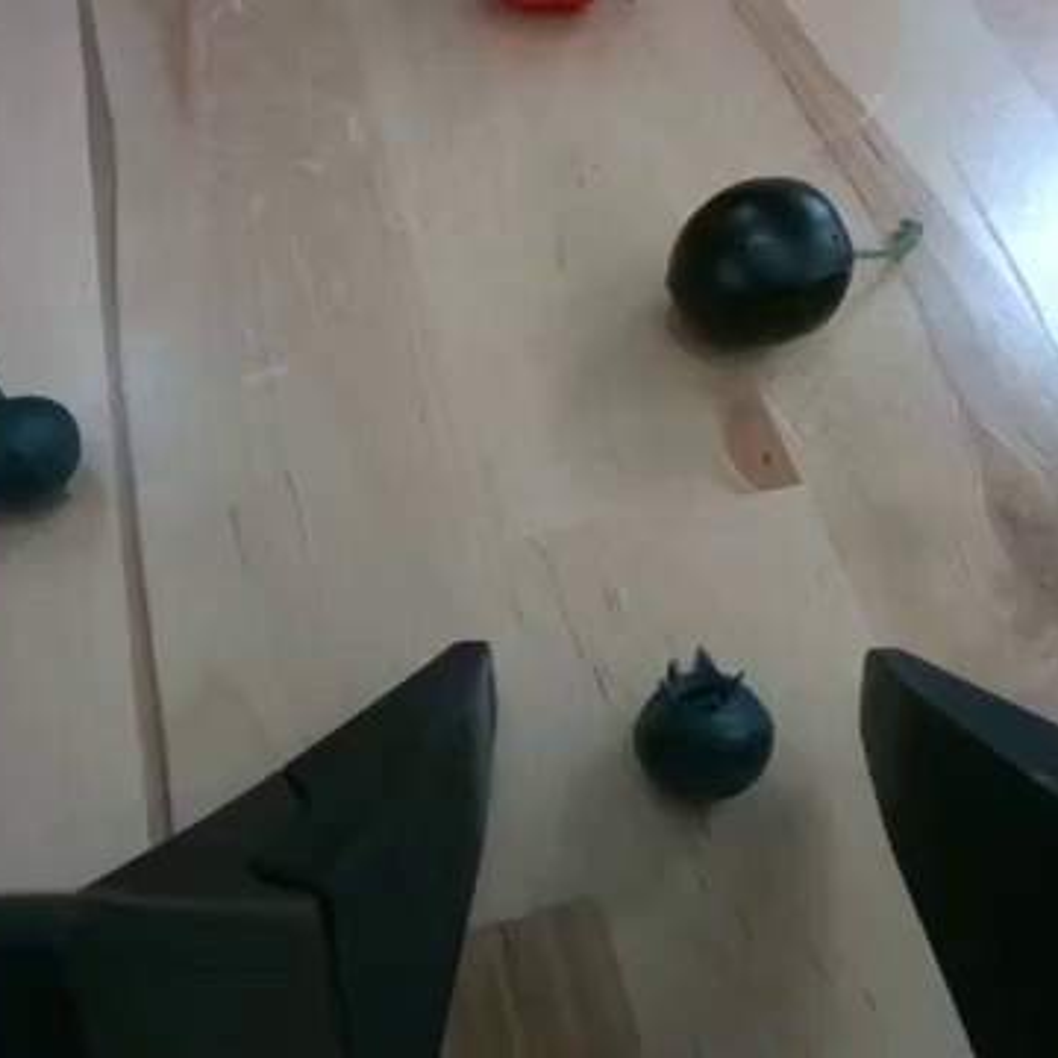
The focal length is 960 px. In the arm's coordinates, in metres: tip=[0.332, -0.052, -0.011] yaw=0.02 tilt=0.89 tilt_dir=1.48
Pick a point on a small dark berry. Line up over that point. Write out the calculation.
Small dark berry: at (703, 733)
Where the gripper would land: (705, 688)
Error right in the picture ≈ 0.000 m
Error up in the picture ≈ -0.006 m
Picture right, in the arm's axes = (cos(yaw), sin(yaw)) = (cos(0.02), sin(0.02)) = (1.000, 0.020)
Picture up, in the arm's axes = (-sin(yaw), cos(yaw)) = (-0.020, 1.000)
Move = error right × picture right + error up × picture up = 0.000 × (1.000, 0.020) + (-0.006) × (-0.020, 1.000) = (0.000, -0.006) m
Goal = tip + move = (0.332, -0.052) + (0.000, -0.006) = (0.332, -0.058) m
Distance to move = √(0.000² + (-0.006)²) = 0.006 m
Already lined up (within 0.02 m)? 0.006 < 0.02, so yes
